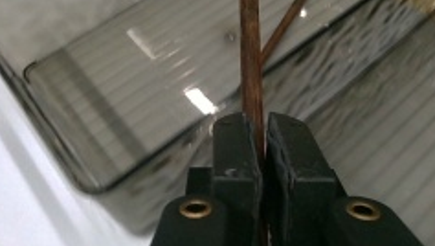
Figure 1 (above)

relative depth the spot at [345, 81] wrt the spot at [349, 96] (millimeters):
74
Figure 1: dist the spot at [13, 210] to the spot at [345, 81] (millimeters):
215
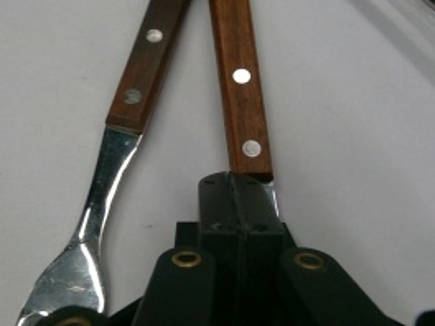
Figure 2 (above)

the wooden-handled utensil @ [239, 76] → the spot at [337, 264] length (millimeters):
77
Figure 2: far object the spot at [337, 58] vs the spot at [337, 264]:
spot at [337, 58]
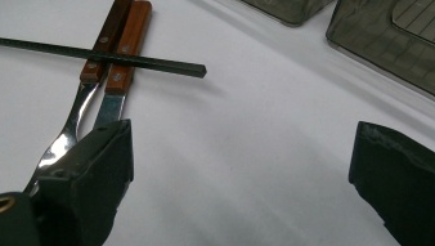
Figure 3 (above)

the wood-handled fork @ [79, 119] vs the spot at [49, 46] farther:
spot at [49, 46]
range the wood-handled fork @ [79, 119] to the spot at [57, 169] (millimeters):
106
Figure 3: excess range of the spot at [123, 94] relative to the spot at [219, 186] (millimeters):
29
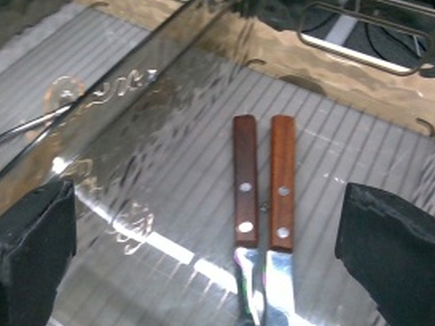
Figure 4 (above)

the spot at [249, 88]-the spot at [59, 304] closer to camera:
spot at [59, 304]
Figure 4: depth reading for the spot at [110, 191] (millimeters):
197
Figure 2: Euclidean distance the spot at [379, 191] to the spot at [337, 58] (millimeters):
56
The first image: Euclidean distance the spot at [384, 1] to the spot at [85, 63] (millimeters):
193
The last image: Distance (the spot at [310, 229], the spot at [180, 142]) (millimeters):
103
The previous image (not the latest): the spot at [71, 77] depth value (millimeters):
187
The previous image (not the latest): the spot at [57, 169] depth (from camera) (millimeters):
65
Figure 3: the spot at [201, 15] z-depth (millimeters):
228
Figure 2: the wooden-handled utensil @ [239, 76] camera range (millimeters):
127
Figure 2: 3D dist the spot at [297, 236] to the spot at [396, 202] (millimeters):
37
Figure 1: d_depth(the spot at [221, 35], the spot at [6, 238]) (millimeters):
59
